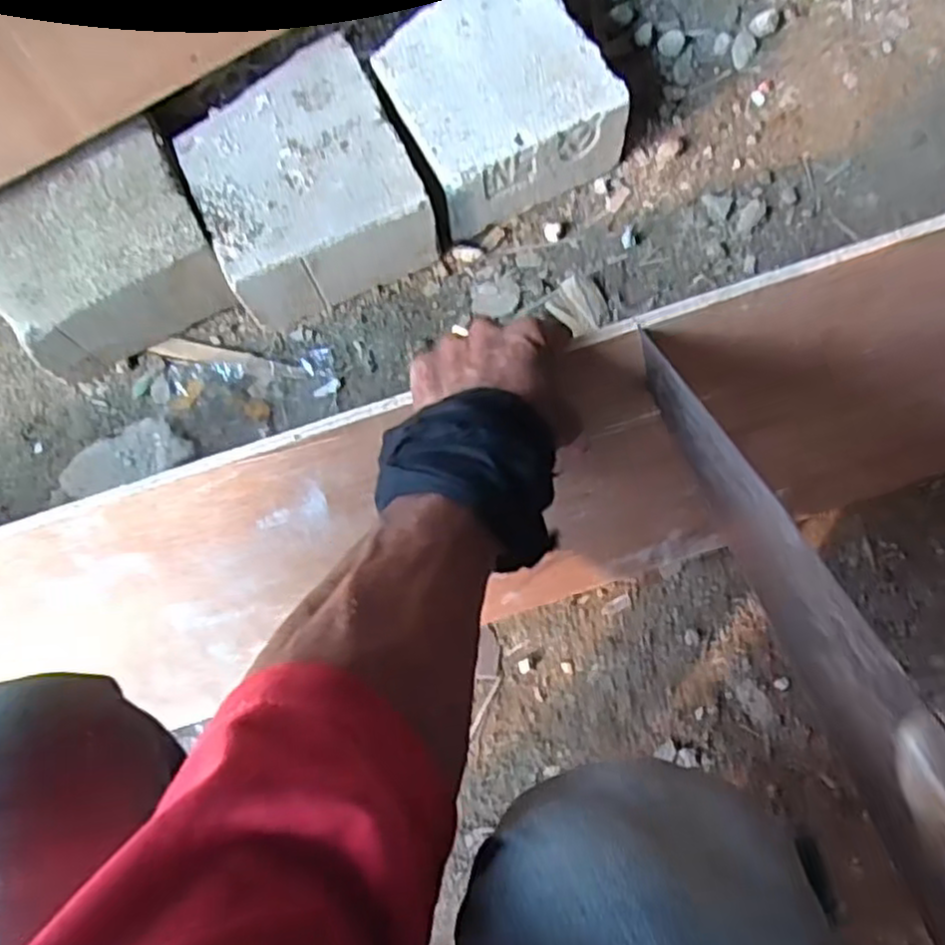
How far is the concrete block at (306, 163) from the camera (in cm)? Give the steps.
Edges: (256, 82), (361, 294)
Physical size: about 23.8 cm
Apparent size = sqrt((361 - 256)^2 + (294 - 82)^2) = 237 px
Focal length: about 750 px
Distance from the camera = focal length * physical size / apparent size = 750 * 23.8 / 237 = 75.3 cm
